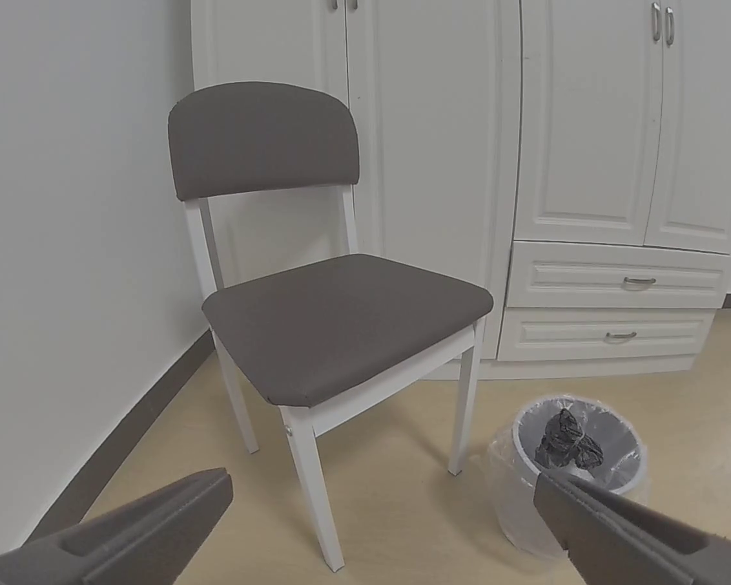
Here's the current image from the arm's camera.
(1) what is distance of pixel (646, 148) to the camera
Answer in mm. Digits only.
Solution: 663
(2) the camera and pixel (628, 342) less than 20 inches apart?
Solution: Nope.
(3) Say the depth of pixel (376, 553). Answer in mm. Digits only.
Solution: 517
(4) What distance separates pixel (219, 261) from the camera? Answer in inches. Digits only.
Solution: 35.7
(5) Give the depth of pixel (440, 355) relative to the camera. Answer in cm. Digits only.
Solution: 48.3
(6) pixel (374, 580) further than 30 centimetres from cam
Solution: Yep.
